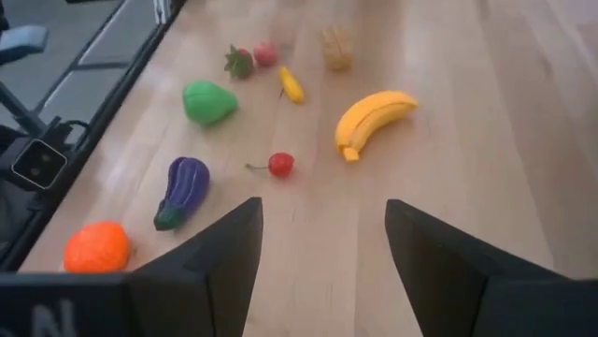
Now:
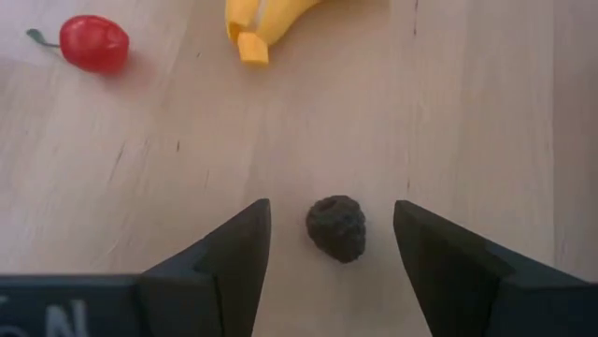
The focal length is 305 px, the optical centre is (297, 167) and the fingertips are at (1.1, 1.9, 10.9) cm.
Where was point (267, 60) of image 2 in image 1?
[358, 158]
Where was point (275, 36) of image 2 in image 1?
[360, 147]
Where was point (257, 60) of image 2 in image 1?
[354, 159]
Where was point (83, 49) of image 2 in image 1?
[277, 167]
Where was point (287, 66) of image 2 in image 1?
[368, 160]
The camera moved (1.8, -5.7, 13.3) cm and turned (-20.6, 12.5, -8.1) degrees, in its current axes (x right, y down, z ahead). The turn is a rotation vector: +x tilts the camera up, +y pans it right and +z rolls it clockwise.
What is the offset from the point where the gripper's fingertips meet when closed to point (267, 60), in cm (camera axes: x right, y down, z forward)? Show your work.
Same point in image 1: (358, 158)
Lens distortion: small
Without the rotation = (358, 158) rotated by (20.6, -12.5, 8.1) degrees = (301, 48)
Disparity in x = 301 − 267 = 34 px
Pixels from centre = 301 − 297 = 4 px
Depth = (focal length × move right − pixels from centre × move ahead) / disparity = (305 × 1.8 − 4 × 13.3) / 34 = (549 − 53.2) / 34 = 495.8 / 34 = 14.6 cm
Right of the camera = (x − centre x) × depth / focal length = (267 − 297) × 14.6 / 305 = -1.4 cm
Down from the camera = (y − centre y) × depth / focal length = (60 − 167) × 14.6 / 305 = -5.1 cm
Offset = (right, down, depth) − fingertips = (-1.4, -5.1, 14.6) − (1.1, 1.9, 10.9) = (-2.5, -7.0, 3.7) cm
Between the fingers? no
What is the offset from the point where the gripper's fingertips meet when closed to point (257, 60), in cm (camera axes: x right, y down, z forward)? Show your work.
Same point in image 1: (354, 159)
Lens distortion: small
Without the rotation = (354, 159) rotated by (20.6, -12.5, 8.1) degrees = (297, 48)
Disparity in x = 297 − 257 = 40 px
Pixels from centre = 297 − 297 = 0 px
Depth = (focal length × move right − pixels from centre × move ahead) / disparity = (305 × 1.8 − 0 × 13.3) / 40 = (549 − 0) / 40 = 549 / 40 = 13.7 cm
Right of the camera = (x − centre x) × depth / focal length = (257 − 297) × 13.7 / 305 = -1.8 cm
Down from the camera = (y − centre y) × depth / focal length = (60 − 167) × 13.7 / 305 = -4.8 cm
Offset = (right, down, depth) − fingertips = (-1.8, -4.8, 13.7) − (1.1, 1.9, 10.9) = (-2.9, -6.7, 2.8) cm
Between the fingers? no
